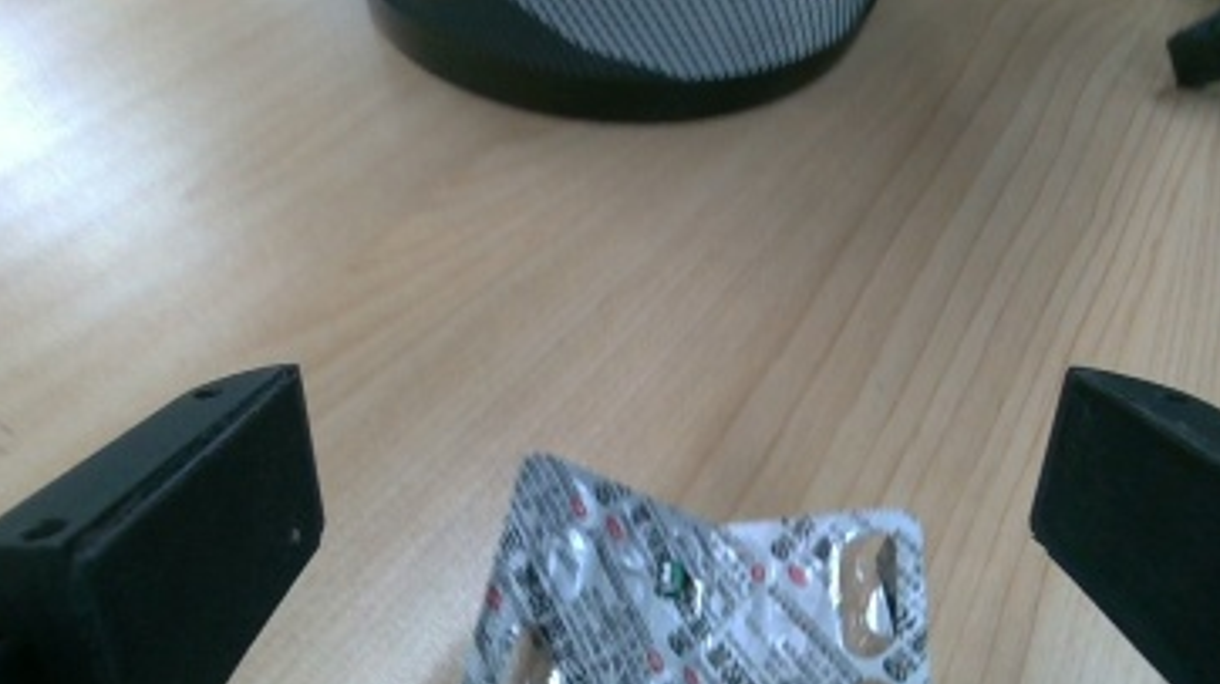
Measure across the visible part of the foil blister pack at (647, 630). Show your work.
Actual size ≈ 7.4 cm
Endpoints: (476, 630), (925, 630)
Size in the image = 925 - 476 = 449 px
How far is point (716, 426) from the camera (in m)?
0.171
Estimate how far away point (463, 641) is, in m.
0.142
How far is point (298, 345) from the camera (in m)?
0.177
